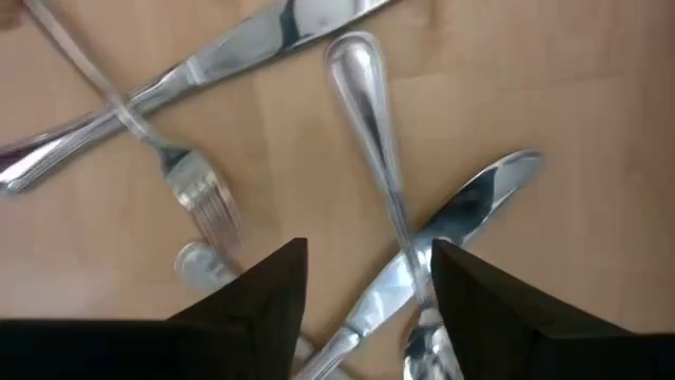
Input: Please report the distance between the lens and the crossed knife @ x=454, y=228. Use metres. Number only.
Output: 0.139
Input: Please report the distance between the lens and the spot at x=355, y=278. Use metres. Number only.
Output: 0.151
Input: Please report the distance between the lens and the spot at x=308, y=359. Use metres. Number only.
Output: 0.162
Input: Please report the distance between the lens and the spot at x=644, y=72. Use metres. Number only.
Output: 0.123
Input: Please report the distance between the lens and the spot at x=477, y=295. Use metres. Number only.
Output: 0.078
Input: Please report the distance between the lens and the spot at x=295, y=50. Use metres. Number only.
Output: 0.132
